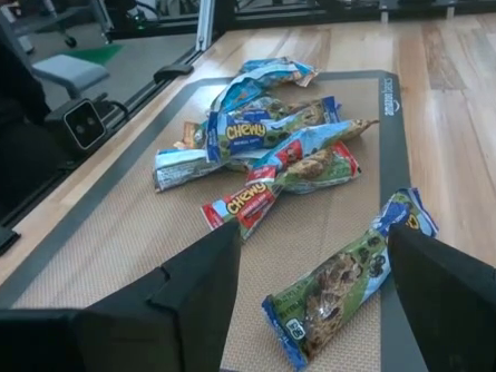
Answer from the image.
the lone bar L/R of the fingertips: right
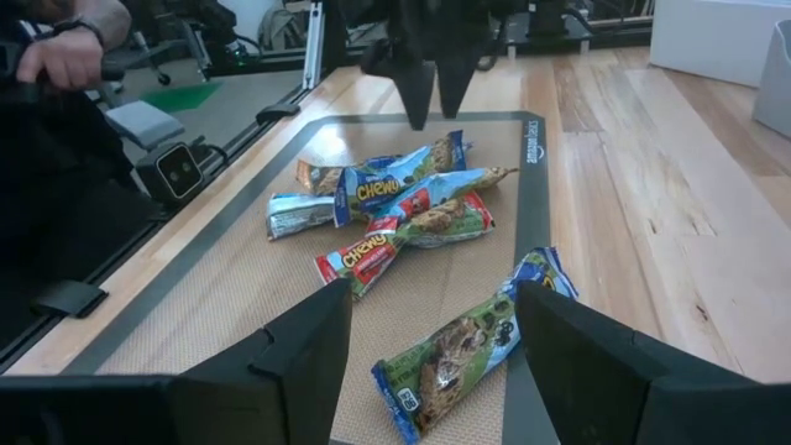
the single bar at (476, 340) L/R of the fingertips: right
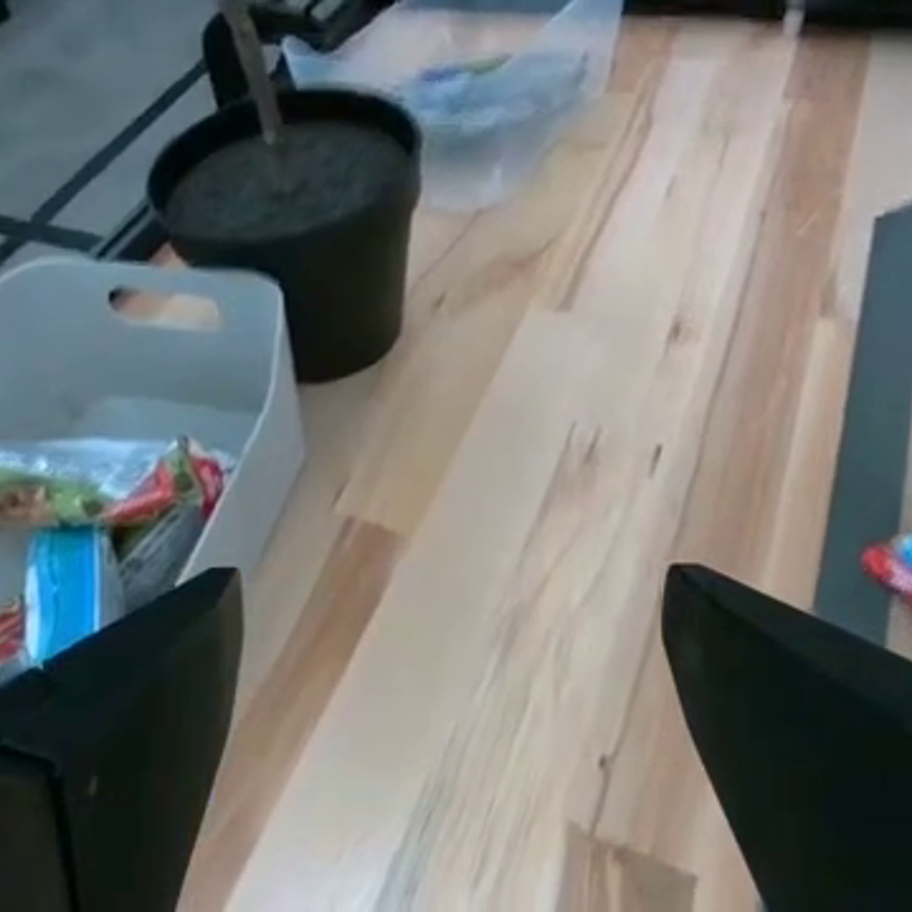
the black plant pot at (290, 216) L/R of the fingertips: left
